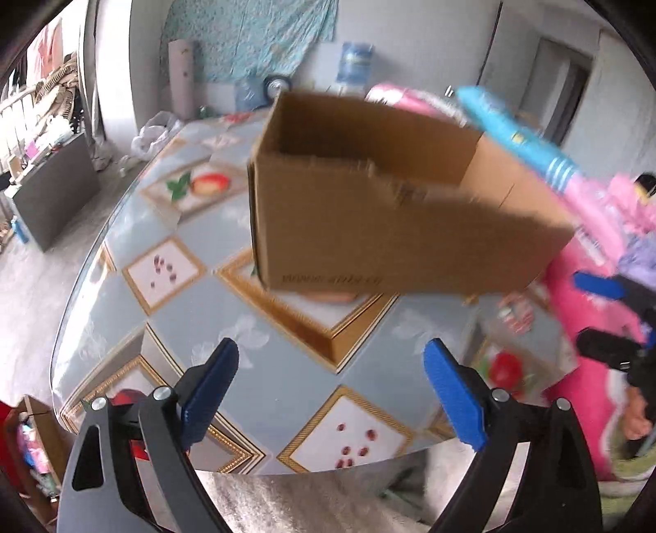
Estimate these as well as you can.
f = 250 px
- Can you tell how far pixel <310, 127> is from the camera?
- Looks like 0.282 meters.
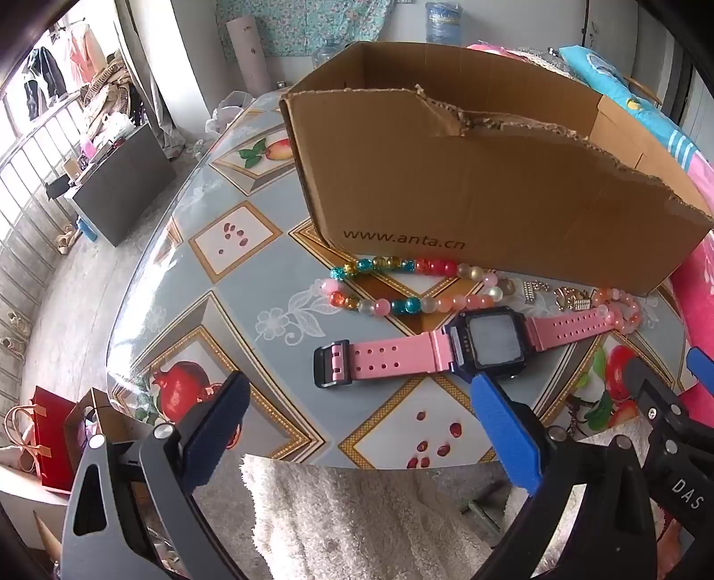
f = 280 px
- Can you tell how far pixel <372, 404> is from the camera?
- Looks like 0.139 meters.
